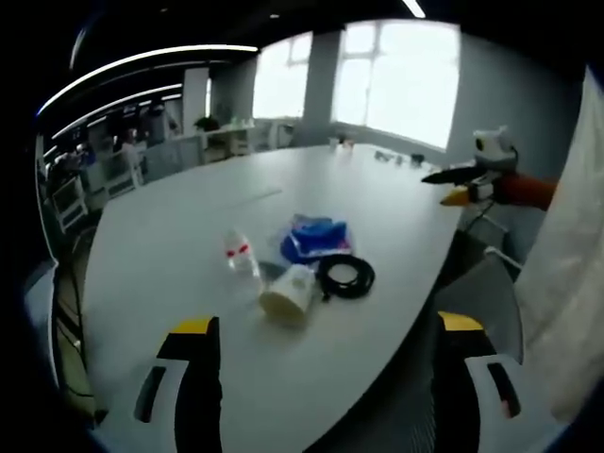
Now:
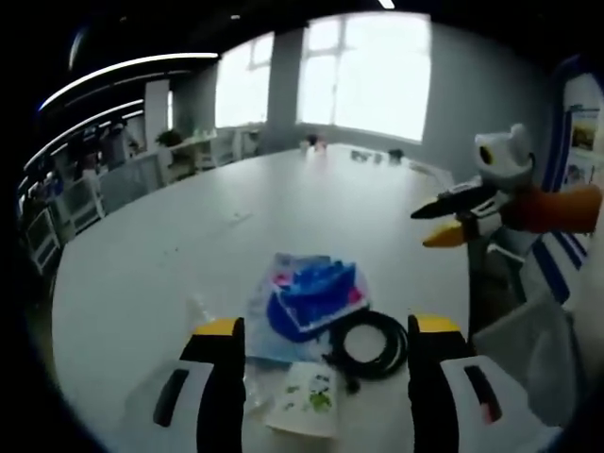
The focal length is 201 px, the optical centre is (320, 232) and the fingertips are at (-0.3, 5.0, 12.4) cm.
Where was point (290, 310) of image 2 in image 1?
[296, 243]
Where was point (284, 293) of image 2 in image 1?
[294, 231]
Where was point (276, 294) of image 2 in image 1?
[289, 235]
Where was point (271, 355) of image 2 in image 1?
[277, 264]
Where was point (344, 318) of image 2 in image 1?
[332, 256]
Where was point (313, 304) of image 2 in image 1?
[312, 242]
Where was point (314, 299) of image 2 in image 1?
[314, 240]
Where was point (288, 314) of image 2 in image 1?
[294, 245]
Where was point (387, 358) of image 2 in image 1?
[356, 284]
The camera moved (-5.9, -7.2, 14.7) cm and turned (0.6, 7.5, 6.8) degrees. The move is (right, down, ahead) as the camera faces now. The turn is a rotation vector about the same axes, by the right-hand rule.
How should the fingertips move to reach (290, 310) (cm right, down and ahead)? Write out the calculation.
In image 1: (296, 243)
Lens distortion: too large to triangulate
Depth by eye ≈ 25.7 cm
Right of the camera ≈ -4.1 cm
Down from the camera ≈ 10.7 cm
Offset = (right, down, depth) − fingertips = (-4.1, 10.7, 25.7) − (-0.3, 5.0, 12.4) = (-3.8, 5.7, 13.3) cm
Would the fingertips close on that exact spot? no
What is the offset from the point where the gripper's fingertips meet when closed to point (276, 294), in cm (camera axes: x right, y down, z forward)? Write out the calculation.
In image 1: (289, 235)
Lens distortion: too large to triangulate
Depth by eye ≈ 29.0 cm
Right of the camera ≈ -6.8 cm
Down from the camera ≈ 9.5 cm
Offset = (right, down, depth) − fingertips = (-6.8, 9.5, 29.0) − (-0.3, 5.0, 12.4) = (-6.5, 4.5, 16.6) cm
Would the fingertips close on that exact spot? no
